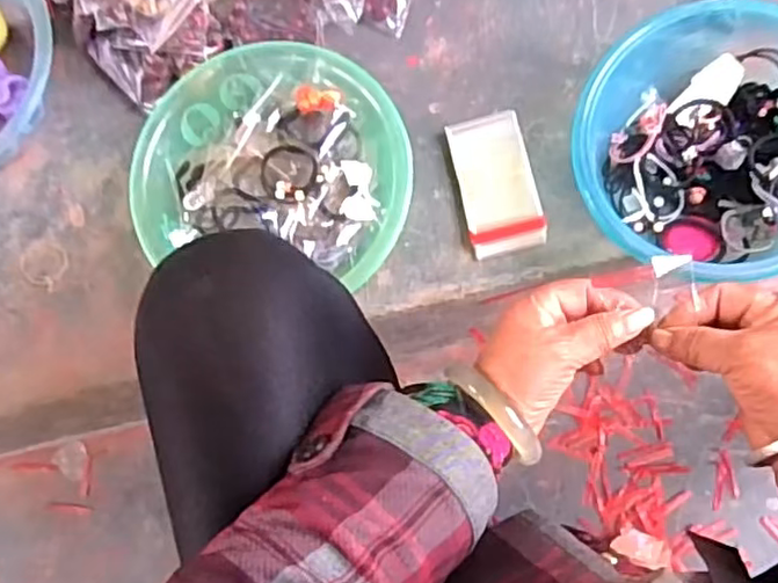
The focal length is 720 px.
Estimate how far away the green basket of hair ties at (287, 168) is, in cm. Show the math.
Opposite edges: (129, 168), (414, 168)
Actual size ~ 25.3 cm
Apparent size = 414 - 129 = 285 px
Distance = focal length * actual size / apparent size = 720 * 25.3 / 285 = 63.9 cm
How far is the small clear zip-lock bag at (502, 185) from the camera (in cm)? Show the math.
Opposite edges: (477, 118), (513, 251)
Actual size ~ 12.4 cm
Apparent size = sqrt((513 - 477)**2 + (251 - 118)**2) = 138 px
Distance = focal length * actual size / apparent size = 720 * 12.4 / 138 = 64.7 cm
